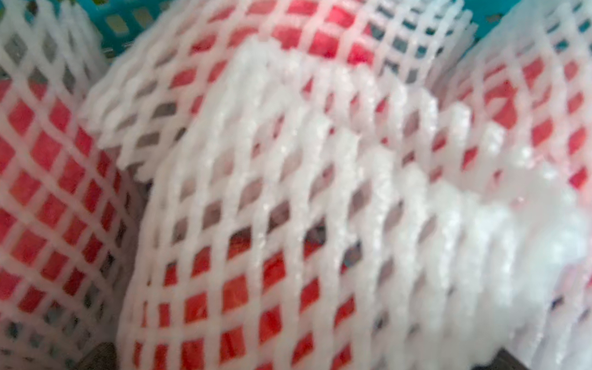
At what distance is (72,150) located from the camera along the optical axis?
0.364 feet

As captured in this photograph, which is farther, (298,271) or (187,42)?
(187,42)

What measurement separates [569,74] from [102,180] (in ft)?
0.464

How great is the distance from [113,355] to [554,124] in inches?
5.04

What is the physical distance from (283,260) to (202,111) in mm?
38

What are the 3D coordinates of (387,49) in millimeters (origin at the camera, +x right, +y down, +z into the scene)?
(29, -40, 110)

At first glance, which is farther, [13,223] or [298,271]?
[13,223]

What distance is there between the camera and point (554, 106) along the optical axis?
9.6cm

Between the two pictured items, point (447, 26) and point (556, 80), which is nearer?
point (556, 80)

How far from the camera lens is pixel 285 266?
84 mm

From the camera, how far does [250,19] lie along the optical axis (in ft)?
0.338

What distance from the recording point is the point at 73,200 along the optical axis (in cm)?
11.2

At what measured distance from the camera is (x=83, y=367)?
8.5cm

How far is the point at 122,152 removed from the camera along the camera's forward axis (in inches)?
4.32

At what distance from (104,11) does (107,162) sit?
5.4cm

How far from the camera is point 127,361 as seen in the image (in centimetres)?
9.4

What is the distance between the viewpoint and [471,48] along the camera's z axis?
0.423 feet

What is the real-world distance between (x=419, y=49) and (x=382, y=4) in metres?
0.018

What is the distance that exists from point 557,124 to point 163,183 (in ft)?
0.339

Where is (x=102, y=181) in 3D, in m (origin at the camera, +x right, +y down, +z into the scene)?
(-0.063, -0.001, 0.118)

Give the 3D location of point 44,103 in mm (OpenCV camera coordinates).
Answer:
(-75, -23, 108)
